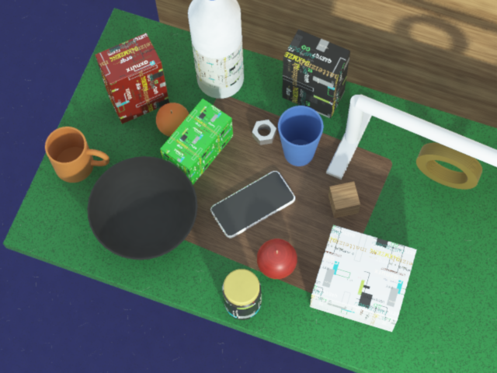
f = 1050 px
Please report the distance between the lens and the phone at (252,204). approx. 1.87 meters
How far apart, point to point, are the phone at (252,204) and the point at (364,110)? approx. 0.27 meters
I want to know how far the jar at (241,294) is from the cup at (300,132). approx. 0.35 meters
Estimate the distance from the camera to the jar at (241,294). approx. 1.71 meters
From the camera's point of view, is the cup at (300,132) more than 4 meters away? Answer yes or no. no
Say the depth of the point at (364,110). approx. 1.76 meters
